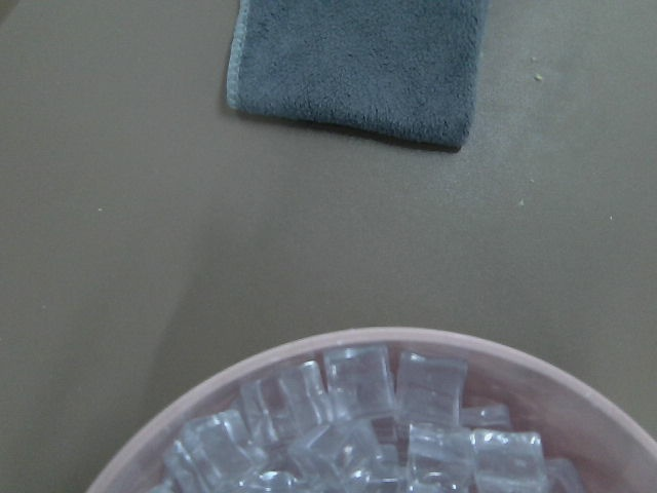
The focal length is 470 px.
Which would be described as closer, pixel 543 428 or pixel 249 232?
pixel 543 428

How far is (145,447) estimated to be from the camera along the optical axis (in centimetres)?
16.1

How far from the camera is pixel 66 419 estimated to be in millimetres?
222

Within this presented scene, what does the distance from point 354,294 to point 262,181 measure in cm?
7.3

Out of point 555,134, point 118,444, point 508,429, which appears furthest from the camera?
point 555,134

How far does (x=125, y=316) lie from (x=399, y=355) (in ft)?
0.444

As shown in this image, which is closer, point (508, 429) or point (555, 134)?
point (508, 429)

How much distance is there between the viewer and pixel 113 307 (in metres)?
0.229

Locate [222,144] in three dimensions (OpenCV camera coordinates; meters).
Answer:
(-0.054, -0.051, 0.241)

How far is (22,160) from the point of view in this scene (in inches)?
9.32

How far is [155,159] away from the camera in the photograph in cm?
23.9

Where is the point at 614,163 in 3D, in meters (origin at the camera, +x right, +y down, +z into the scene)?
(0.148, -0.042, 0.246)

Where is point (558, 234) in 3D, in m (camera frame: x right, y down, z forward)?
(0.116, -0.005, 0.240)

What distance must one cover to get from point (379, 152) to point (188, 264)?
0.364ft

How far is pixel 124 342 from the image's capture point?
0.228 meters

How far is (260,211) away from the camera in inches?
9.33

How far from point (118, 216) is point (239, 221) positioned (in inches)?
2.35

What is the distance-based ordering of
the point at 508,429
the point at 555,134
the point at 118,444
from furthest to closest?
the point at 555,134 → the point at 118,444 → the point at 508,429

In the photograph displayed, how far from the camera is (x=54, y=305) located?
229 millimetres

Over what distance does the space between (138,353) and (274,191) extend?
0.102 metres

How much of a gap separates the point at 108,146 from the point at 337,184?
0.383 feet

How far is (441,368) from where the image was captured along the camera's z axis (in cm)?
17.9

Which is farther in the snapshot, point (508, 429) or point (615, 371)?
point (615, 371)
